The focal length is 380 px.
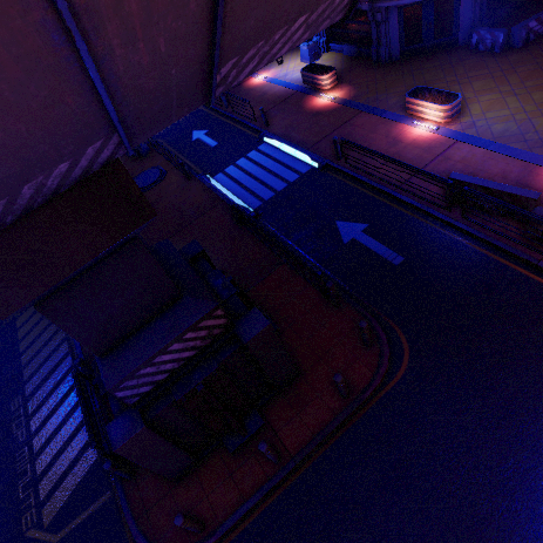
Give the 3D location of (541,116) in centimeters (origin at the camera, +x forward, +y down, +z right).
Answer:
(1370, -579, 997)

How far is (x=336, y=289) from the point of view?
11778mm

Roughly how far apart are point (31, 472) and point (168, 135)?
59.3ft

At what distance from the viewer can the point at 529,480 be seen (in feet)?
26.4

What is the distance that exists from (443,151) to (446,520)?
11611mm

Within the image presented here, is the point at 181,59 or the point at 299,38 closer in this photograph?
the point at 181,59

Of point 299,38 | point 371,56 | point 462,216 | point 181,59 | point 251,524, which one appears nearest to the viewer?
point 181,59

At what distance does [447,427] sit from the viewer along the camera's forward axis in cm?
895

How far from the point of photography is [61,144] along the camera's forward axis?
156 inches

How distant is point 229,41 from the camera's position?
4.29m

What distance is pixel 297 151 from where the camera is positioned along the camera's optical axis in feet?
55.6

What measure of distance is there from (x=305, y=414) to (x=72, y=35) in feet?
30.3

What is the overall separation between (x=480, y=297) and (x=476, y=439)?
366 centimetres

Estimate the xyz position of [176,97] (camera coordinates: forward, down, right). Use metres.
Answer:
(4.69, -2.30, -1.25)

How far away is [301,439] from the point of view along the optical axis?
950 cm

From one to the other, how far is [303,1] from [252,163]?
13304 mm

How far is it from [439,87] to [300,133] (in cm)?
660

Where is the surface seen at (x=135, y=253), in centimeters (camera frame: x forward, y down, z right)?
(661, -35, -243)

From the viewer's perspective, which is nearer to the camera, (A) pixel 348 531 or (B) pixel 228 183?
(A) pixel 348 531

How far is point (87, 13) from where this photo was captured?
2625mm

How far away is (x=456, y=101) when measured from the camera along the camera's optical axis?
14.4 meters

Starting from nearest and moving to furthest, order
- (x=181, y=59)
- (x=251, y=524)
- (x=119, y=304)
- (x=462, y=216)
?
(x=181, y=59) → (x=119, y=304) → (x=251, y=524) → (x=462, y=216)

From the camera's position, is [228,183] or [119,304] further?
[228,183]
